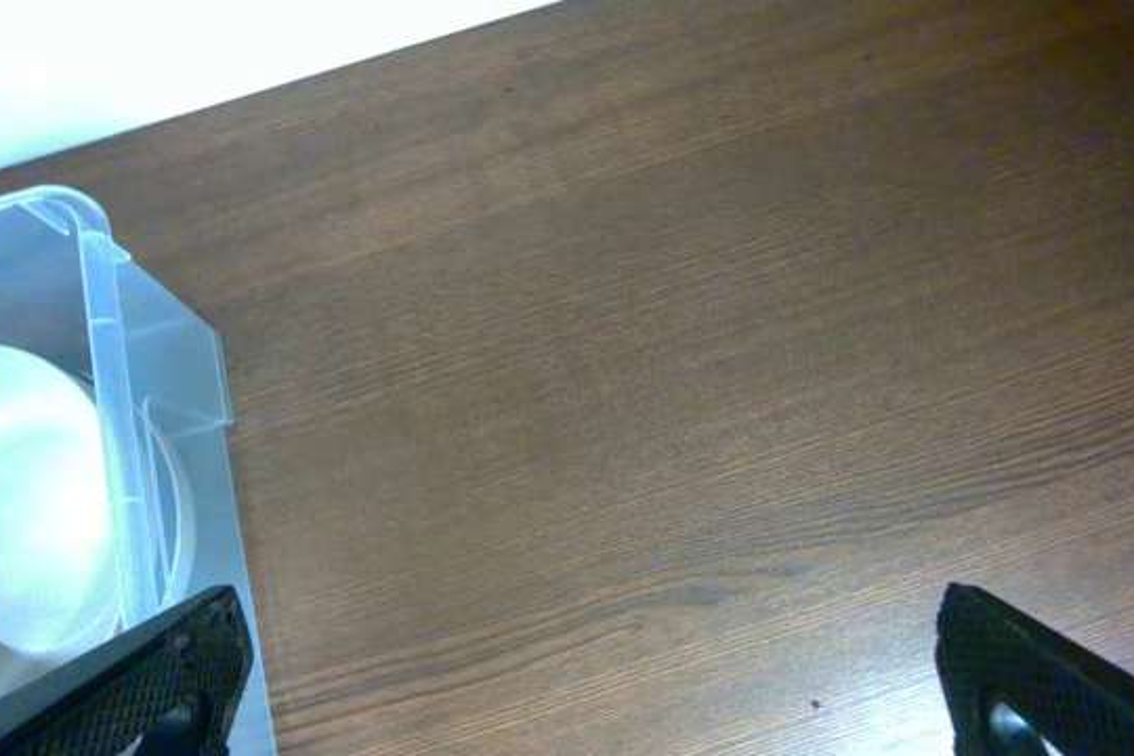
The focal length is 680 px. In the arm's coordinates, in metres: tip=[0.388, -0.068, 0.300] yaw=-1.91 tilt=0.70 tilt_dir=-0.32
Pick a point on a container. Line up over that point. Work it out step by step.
Container: pixel (30, 284)
Going straight down, the gripper lands at: (590, 578)
Offset right in the image ≈ -0.286 m
Offset up in the image ≈ 0.143 m
Image right, in the arm's axes = (cos(yaw), sin(yaw)) = (cos(-1.91), sin(-1.91)) = (-0.333, -0.943)
Image up, in the arm's axes = (-sin(yaw), cos(yaw)) = (0.943, -0.333)
Move = offset right × image right + offset up × image up = -0.286 × (-0.333, -0.943) + 0.143 × (0.943, -0.333) = (0.230, 0.222) m
New position = tip + move = (0.388, -0.068) + (0.230, 0.222) = (0.618, 0.154) m
Length of the move = √(0.230² + 0.222²) = 0.320 m
Already lined up (within 0.02 m)? 0.320 ≥ 0.02, so no
